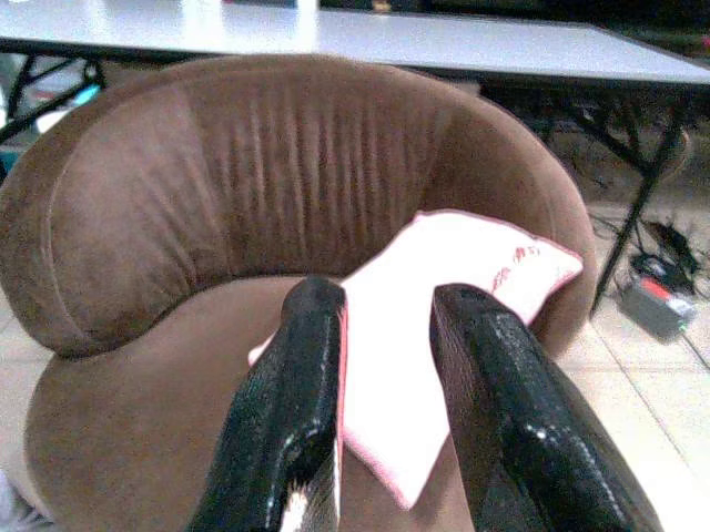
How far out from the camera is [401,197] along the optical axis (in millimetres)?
750

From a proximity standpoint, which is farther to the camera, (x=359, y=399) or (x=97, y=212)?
(x=97, y=212)

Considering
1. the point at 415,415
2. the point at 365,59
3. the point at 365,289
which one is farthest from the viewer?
the point at 365,59

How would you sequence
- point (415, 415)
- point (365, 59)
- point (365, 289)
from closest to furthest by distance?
1. point (415, 415)
2. point (365, 289)
3. point (365, 59)

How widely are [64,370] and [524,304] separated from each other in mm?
606

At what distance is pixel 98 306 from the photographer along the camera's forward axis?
59.8 centimetres

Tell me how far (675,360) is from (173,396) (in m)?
1.196

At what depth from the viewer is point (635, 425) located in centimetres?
99.2

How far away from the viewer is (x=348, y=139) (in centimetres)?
74.0

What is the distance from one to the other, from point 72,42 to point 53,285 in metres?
0.542

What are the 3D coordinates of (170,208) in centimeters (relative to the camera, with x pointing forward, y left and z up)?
(67.6, 27.6, 7.9)

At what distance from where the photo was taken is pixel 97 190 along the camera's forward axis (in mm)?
599

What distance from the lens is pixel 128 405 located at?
21.92 inches

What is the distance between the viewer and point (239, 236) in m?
0.751

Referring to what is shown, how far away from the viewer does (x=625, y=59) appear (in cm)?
97.8

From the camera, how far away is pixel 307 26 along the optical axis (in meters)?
1.113

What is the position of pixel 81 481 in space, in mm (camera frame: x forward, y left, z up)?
(492, 297, -239)

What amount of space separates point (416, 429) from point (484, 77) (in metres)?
0.680

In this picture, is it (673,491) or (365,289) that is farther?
(673,491)

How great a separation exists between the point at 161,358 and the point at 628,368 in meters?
1.085

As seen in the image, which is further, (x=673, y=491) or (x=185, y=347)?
(x=673, y=491)

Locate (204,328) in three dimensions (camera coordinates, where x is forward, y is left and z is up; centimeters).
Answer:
(67.4, 22.3, -10.0)

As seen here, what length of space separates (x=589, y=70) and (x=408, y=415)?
0.786 m
